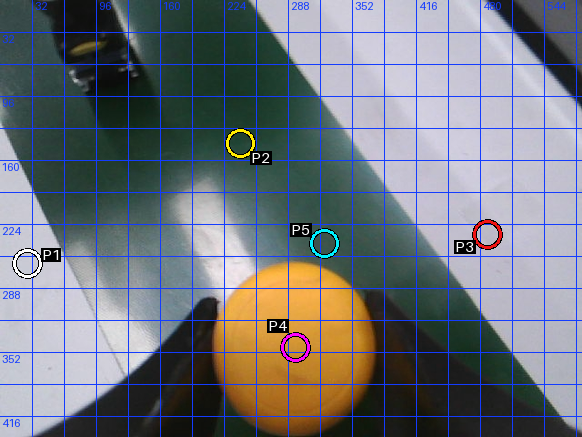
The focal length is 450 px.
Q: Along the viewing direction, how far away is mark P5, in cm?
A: 21 cm
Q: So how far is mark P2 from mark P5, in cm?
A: 7 cm
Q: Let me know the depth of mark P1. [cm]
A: 28 cm
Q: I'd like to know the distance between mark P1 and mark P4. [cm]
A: 24 cm
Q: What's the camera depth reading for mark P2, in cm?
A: 23 cm
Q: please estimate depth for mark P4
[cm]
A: 10 cm
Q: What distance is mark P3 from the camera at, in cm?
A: 29 cm
